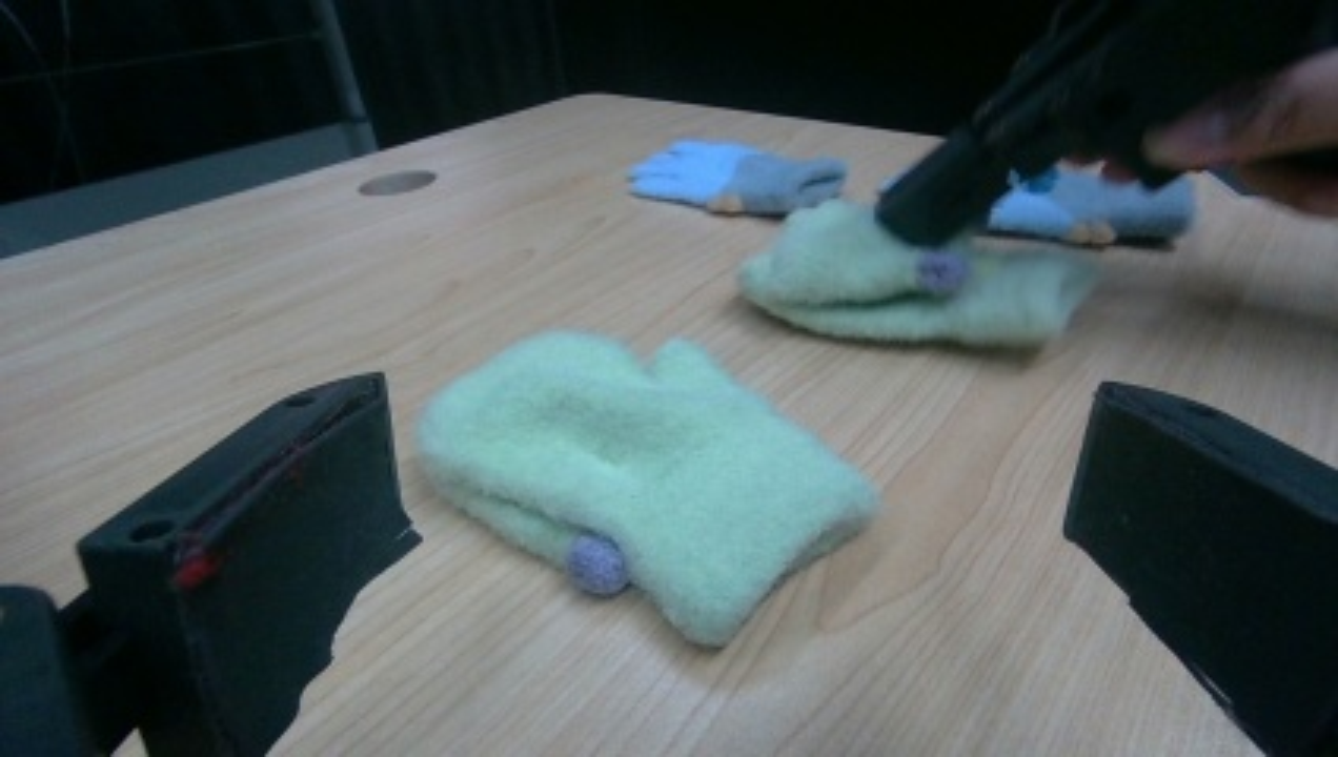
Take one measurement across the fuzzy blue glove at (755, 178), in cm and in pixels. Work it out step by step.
True size ≈ 12.4 cm
Opposite edges: (629, 178), (844, 178)
Size in pixels = 844 - 629 = 215 px
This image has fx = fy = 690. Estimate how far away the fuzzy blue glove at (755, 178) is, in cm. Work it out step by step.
Depth = focal length × true size / size in pixels = 690 × 12.4 / 215 = 39.8 cm
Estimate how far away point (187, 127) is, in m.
1.48
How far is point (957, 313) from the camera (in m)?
0.23
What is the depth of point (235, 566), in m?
0.06
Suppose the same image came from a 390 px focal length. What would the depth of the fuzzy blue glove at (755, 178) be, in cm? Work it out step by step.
Depth = focal length × true size / size in pixels = 390 × 12.4 / 215 = 22.5 cm
